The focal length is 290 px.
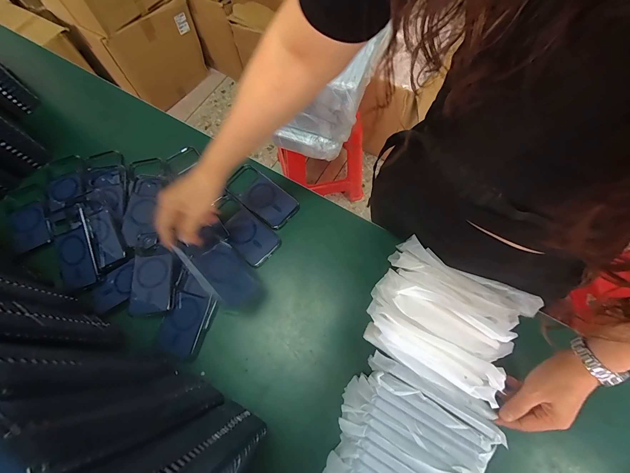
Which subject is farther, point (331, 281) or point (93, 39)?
point (93, 39)

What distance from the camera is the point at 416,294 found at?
0.39m

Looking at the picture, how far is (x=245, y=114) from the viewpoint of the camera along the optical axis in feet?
1.17

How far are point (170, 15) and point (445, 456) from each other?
1900 mm

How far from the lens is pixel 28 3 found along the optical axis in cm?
150.0

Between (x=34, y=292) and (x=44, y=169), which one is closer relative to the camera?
(x=34, y=292)

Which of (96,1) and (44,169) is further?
(96,1)

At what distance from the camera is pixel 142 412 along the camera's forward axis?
12.36 inches

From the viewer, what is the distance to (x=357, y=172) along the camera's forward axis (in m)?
1.31

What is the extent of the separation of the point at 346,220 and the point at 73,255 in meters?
0.51

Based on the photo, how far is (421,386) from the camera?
0.38 metres

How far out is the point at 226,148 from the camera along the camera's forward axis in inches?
15.13

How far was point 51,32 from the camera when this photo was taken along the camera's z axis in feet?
4.53

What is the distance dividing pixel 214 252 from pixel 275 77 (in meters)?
0.31

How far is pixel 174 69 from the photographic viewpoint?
62.34 inches

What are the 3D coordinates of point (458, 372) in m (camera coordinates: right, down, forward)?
(0.190, 0.180, 0.379)

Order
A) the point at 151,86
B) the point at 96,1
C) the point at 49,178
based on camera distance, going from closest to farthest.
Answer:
the point at 49,178 < the point at 96,1 < the point at 151,86

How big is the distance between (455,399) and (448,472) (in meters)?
0.08

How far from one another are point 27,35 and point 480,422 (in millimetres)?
2127

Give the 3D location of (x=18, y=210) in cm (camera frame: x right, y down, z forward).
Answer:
(-60.0, -5.2, 57.9)

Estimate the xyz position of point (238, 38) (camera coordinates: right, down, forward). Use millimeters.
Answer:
(-362, -931, 1346)

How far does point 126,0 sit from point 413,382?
181.2 cm

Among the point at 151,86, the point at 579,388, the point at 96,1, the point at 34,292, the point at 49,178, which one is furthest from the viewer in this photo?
the point at 151,86
